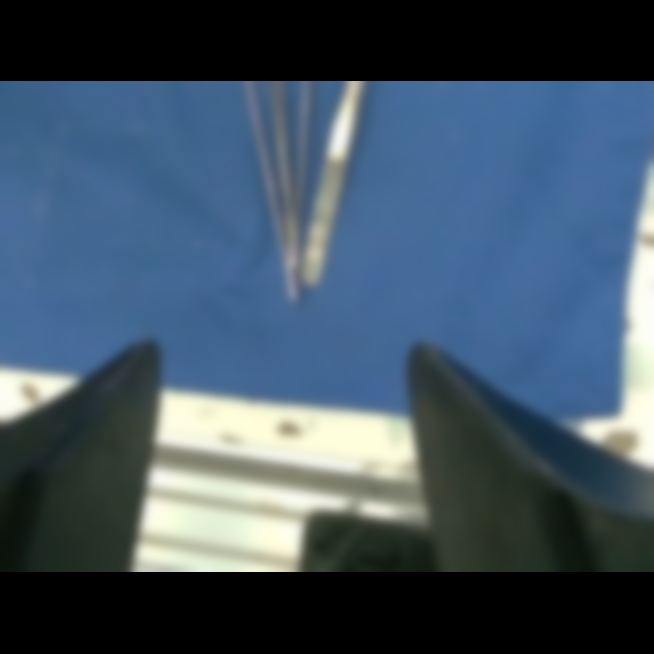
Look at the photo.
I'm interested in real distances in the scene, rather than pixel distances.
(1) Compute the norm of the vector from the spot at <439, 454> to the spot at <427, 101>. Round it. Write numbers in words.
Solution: Twenty-four centimetres.
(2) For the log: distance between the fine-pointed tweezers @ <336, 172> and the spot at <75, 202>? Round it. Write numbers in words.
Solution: Fourteen centimetres.
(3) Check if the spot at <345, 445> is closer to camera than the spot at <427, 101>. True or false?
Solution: False.
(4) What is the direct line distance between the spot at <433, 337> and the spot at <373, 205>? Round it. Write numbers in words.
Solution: Seven centimetres.
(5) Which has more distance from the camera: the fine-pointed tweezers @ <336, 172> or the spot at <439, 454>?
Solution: The fine-pointed tweezers @ <336, 172>.
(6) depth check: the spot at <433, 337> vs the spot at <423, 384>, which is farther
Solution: The spot at <433, 337>.
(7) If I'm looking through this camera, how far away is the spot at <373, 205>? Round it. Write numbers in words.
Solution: Thirty-three centimetres.
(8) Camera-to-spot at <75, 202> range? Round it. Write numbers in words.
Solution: Thirty-four centimetres.
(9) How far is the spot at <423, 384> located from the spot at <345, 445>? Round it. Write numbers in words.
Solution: Twenty-four centimetres.
